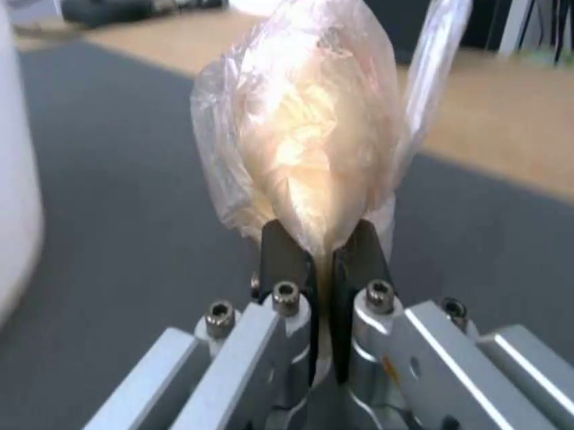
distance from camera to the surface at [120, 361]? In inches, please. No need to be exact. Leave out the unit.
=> 5
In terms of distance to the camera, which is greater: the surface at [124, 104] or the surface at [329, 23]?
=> surface at [124, 104]
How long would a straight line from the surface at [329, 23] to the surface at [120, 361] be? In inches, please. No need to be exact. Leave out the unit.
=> 5
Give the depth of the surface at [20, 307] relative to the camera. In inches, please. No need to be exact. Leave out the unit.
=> 6
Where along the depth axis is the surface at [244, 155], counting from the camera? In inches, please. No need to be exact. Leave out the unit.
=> 5
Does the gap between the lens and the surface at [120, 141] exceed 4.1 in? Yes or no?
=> yes
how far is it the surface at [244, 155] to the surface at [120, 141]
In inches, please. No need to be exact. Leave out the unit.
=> 6
